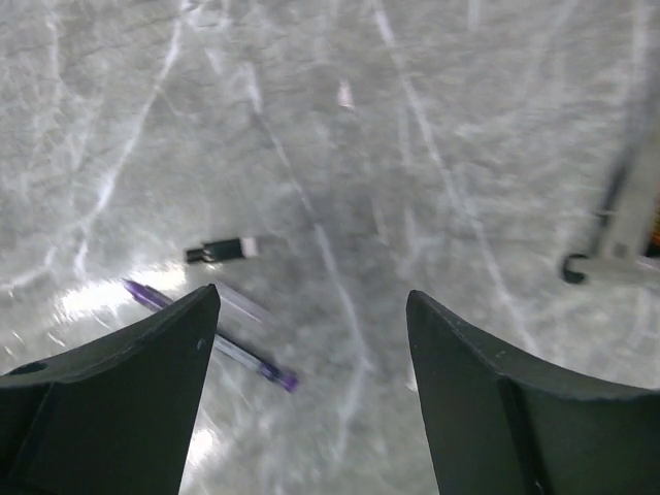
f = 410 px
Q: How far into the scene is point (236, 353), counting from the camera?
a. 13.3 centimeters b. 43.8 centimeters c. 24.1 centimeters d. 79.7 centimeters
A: c
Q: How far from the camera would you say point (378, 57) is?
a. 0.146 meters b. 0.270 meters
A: b
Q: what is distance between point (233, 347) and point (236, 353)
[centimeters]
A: 0.4 centimeters
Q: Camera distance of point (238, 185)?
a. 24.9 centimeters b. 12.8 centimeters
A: a
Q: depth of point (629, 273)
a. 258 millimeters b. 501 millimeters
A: a
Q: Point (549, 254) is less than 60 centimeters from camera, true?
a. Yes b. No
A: a
